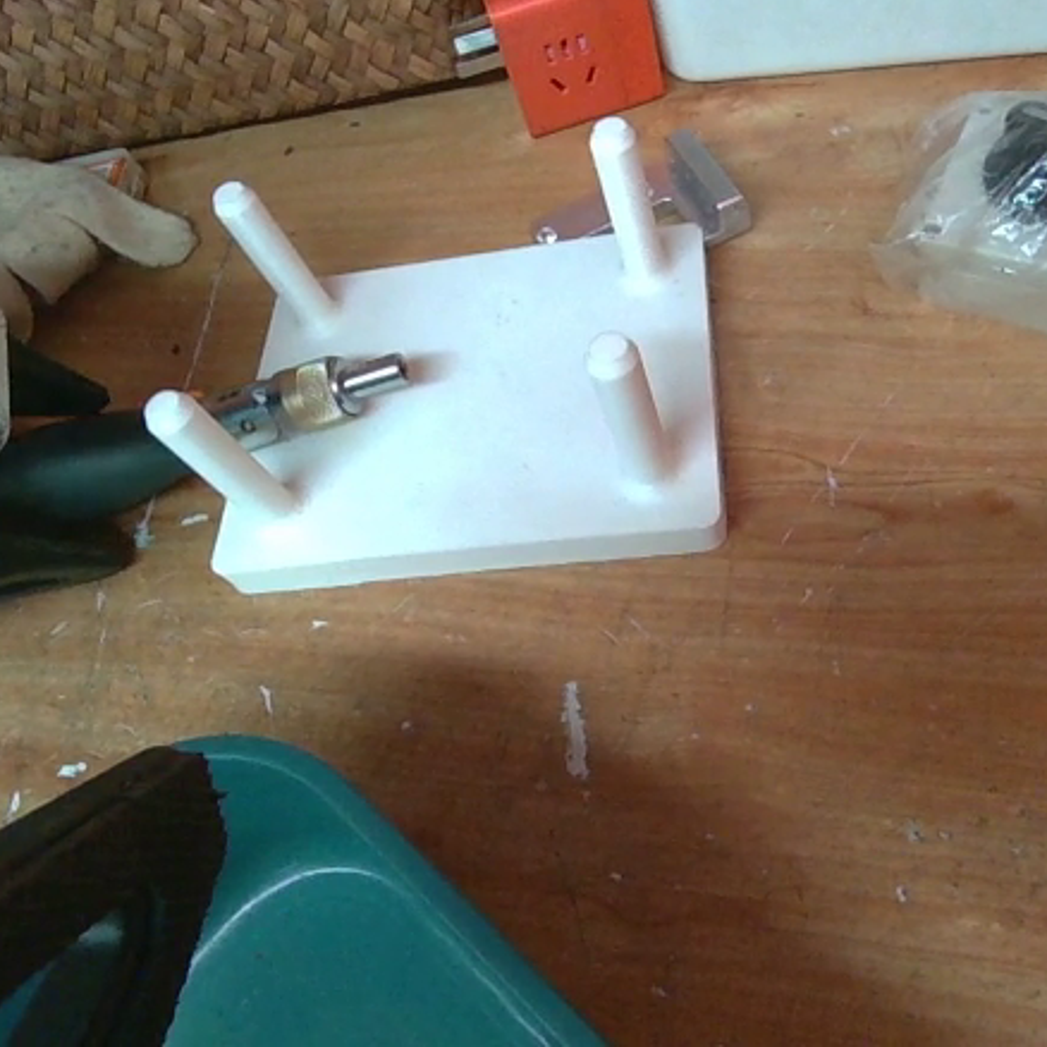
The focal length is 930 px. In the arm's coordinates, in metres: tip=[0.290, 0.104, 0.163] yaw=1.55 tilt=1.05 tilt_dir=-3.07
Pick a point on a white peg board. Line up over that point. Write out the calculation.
White peg board: pixel (515, 438)
Spot straight below the gripper: (759, 945)
Gap right in the image ≈ -0.067 m
Gap up in the image ≈ 0.141 m
Image right, in the arm's axes = (cos(yaw), sin(yaw)) = (cos(1.55), sin(1.55)) = (0.021, 1.000)
Image up, in the arm's axes = (-sin(yaw), cos(yaw)) = (-1.000, 0.021)
Move = gap right * image right + gap up * image up = -0.067 * (0.021, 1.000) + 0.141 * (-1.000, 0.021) = (-0.142, -0.064) m
Target = tip + move = (0.290, 0.104) + (-0.142, -0.064) = (0.148, 0.040) m
Length of the move = sqrt((-0.142)^2 + (-0.064)^2) = 0.156 m
Lined up before moving (within 0.02 m)? 0.156 >= 0.02, so no
